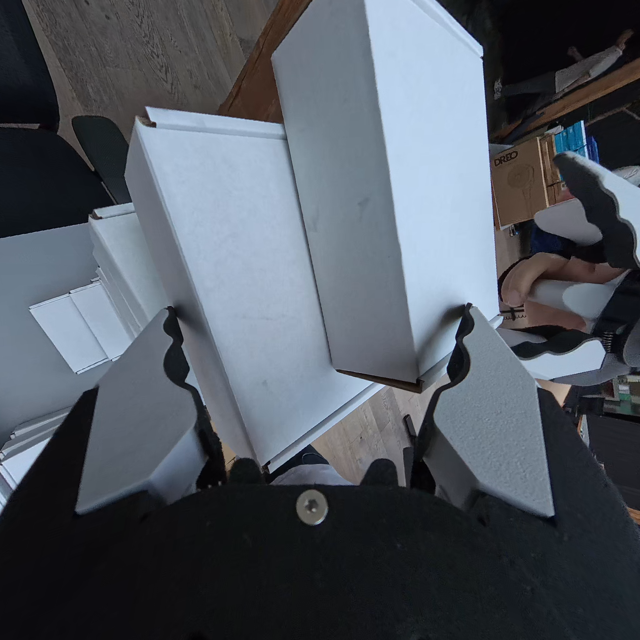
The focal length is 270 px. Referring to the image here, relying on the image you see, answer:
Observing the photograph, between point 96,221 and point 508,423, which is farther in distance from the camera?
point 96,221

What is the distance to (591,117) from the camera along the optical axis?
3.67 meters

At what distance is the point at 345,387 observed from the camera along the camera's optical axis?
0.15m

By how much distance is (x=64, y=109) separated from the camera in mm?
1144

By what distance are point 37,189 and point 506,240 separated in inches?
228.33

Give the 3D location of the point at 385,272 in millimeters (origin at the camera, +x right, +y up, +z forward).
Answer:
(27, 19, 110)

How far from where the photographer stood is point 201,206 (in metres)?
0.10

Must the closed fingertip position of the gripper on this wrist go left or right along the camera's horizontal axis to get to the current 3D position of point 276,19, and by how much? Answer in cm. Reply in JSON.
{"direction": "left", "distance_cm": 14.4}

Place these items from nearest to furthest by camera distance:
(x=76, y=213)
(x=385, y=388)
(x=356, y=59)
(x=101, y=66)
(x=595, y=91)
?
(x=356, y=59) → (x=76, y=213) → (x=101, y=66) → (x=385, y=388) → (x=595, y=91)

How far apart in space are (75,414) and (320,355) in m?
0.10

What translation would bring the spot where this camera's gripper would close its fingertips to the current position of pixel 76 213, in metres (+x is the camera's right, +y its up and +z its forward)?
(-0.671, 0.279, 0.587)

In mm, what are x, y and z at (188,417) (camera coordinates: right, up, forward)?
(-35, -26, 71)

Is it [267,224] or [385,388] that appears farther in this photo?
[385,388]

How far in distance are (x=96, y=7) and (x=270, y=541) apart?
2.14 meters

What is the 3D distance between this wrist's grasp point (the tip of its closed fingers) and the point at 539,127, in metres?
5.66

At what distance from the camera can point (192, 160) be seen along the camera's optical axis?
0.10 metres

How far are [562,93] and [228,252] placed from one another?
5.91 metres

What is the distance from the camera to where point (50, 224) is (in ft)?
2.32

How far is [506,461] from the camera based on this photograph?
0.198 feet

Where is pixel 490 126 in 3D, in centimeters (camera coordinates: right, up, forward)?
(278.5, 316.0, 437.8)

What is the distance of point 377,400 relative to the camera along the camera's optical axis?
235.1 cm

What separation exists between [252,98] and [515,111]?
18.366 feet

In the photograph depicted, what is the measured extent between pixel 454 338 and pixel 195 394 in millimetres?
117

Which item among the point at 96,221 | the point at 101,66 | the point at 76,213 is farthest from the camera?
the point at 101,66

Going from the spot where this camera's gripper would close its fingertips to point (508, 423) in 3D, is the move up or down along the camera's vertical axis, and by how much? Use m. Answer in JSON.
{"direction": "down", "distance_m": 0.041}

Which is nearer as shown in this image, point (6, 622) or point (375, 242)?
point (6, 622)

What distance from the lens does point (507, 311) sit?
321.6 cm
